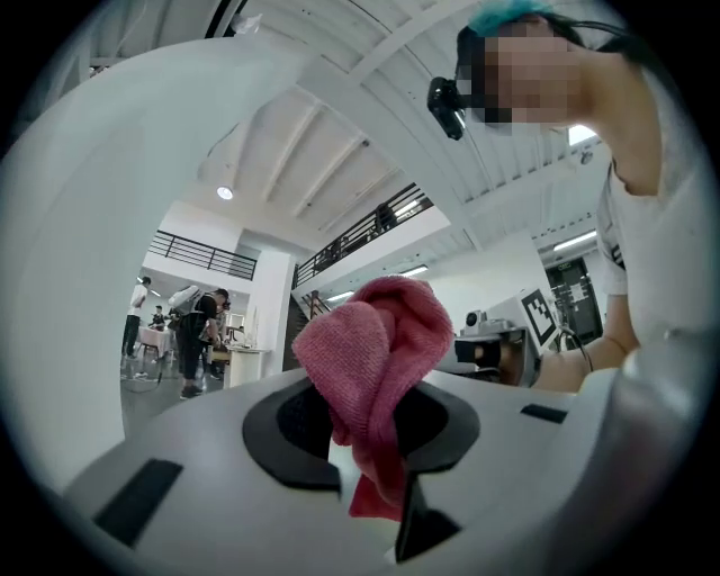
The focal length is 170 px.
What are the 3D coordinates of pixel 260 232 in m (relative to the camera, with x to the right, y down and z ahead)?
(-3.367, -1.807, 5.171)

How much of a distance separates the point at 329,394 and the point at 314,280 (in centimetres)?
463.4

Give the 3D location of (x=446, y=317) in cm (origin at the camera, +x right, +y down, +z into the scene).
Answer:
(4.5, 1.7, 8.1)

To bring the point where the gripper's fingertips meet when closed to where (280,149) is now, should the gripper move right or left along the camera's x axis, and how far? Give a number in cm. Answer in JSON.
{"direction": "left", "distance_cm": 202.4}

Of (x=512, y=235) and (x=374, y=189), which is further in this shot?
(x=374, y=189)

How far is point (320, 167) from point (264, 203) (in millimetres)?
2573

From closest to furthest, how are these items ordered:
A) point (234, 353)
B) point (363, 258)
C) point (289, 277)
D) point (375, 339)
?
point (375, 339), point (234, 353), point (289, 277), point (363, 258)

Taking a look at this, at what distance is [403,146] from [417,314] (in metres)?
1.691

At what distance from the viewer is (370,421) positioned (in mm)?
67

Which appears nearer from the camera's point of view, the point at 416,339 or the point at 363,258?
the point at 416,339

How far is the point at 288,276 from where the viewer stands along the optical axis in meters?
2.159

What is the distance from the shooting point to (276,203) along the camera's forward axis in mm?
5146

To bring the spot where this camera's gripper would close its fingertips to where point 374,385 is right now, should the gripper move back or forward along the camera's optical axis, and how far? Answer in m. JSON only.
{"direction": "back", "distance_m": 0.039}

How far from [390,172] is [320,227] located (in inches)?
135.06

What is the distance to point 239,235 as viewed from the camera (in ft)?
15.658

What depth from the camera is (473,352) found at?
124mm

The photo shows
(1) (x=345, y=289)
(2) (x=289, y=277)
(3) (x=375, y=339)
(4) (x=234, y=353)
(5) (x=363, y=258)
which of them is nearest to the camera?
(3) (x=375, y=339)

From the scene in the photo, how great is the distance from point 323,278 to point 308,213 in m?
2.827

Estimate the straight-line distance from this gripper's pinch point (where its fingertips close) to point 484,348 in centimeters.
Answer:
10.1

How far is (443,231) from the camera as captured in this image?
2.201m

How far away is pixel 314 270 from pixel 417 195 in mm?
3362

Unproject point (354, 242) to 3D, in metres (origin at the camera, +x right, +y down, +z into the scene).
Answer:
(-0.102, -0.987, 3.827)

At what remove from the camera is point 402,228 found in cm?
264.4

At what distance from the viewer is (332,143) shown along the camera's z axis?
341.7 centimetres

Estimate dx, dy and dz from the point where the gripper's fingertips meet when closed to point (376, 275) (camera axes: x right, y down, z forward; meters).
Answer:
(0.343, -0.265, 3.377)

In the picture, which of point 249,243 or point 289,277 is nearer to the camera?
point 289,277

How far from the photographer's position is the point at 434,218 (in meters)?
2.206
